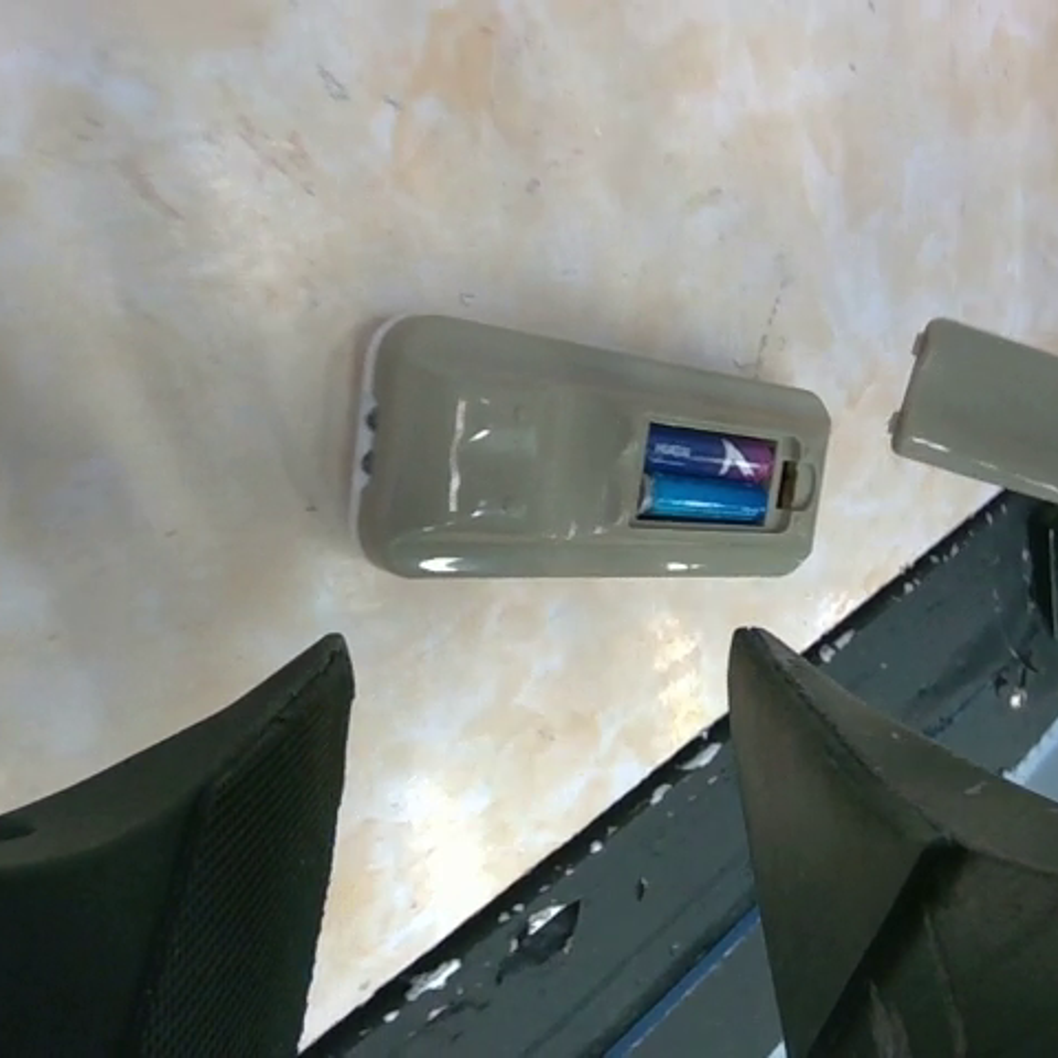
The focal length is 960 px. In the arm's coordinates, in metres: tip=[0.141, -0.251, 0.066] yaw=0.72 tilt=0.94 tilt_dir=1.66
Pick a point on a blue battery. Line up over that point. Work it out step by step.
Blue battery: at (677, 497)
Where the gripper would land: (374, 592)
Offset right in the picture: about 0.065 m
Offset up in the picture: about 0.016 m
Picture right, in the arm's axes = (cos(yaw), sin(yaw)) = (cos(0.72), sin(0.72)) = (0.752, 0.659)
Picture up, in the arm's axes = (-sin(yaw), cos(yaw)) = (-0.659, 0.752)
Move = offset right * picture right + offset up * picture up = 0.065 * (0.752, 0.659) + 0.016 * (-0.659, 0.752) = (0.038, 0.055) m
New position = tip + move = (0.141, -0.251) + (0.038, 0.055) = (0.179, -0.196) m
Distance to move = sqrt(0.038^2 + 0.055^2) = 0.067 m
Lined up before the move (within 0.02 m)? 0.067 >= 0.02, so no
